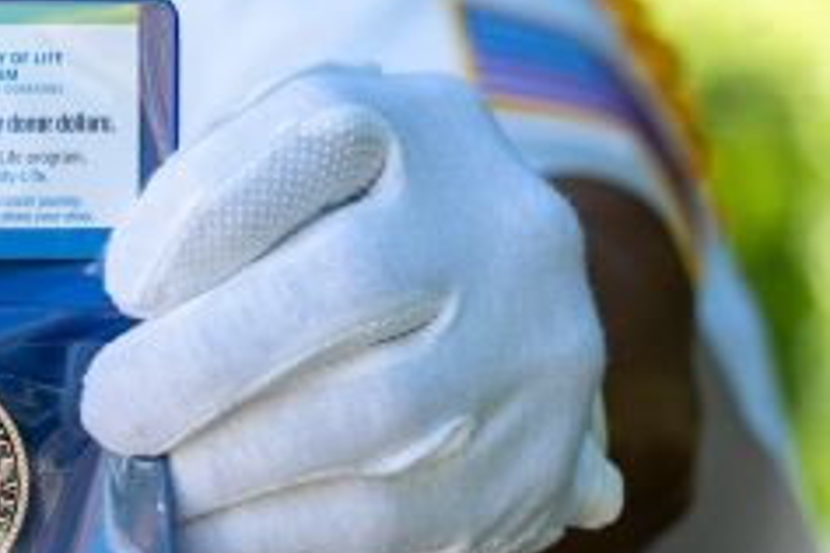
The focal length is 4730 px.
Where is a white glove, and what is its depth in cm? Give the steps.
Location: (358, 334)
Opposite edges: (176, 159), (562, 530)
Size in the image = sqrt((562 - 176)**2 + (530 - 159)**2) = 535 px
True size ~ 8.7 cm
Depth = focal length * true size / size in the image = 4730 * 8.7 / 535 = 76.9 cm
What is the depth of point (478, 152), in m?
0.782
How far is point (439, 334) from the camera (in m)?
0.767
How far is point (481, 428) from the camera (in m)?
0.774
